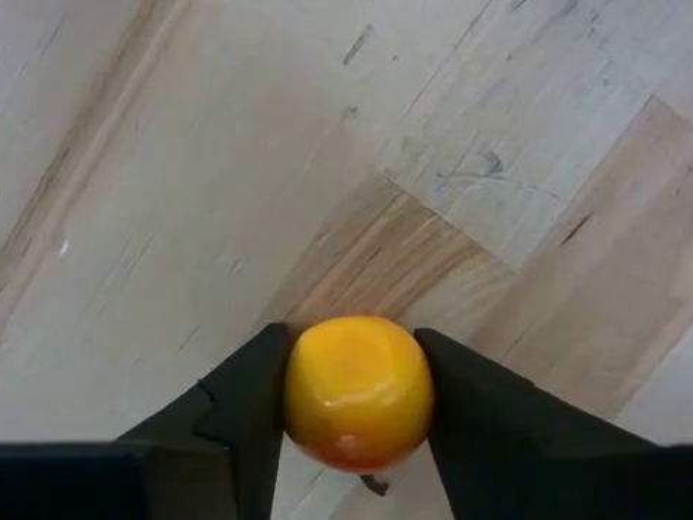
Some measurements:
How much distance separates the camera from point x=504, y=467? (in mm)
About 68 mm
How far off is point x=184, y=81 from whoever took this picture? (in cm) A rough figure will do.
About 9 cm
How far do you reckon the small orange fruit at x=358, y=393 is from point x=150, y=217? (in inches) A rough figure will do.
About 2 in
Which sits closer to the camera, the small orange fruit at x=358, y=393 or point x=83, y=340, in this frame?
The small orange fruit at x=358, y=393
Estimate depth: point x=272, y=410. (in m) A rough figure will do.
About 0.08 m
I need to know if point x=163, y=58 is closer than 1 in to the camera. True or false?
False
